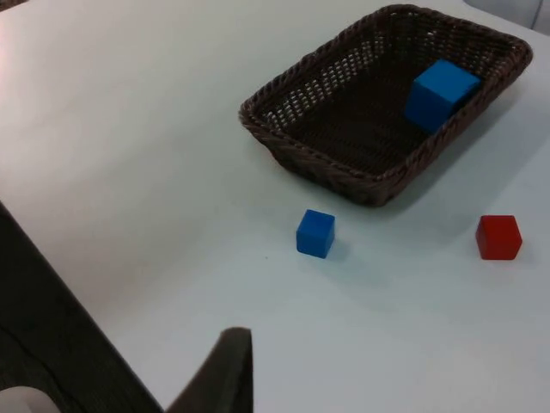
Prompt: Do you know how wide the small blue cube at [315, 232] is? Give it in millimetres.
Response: Around 35 mm.

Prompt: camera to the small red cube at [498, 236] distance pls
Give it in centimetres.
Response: Around 45.3 cm.

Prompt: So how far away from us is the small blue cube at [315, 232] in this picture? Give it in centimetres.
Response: Around 46.1 cm.

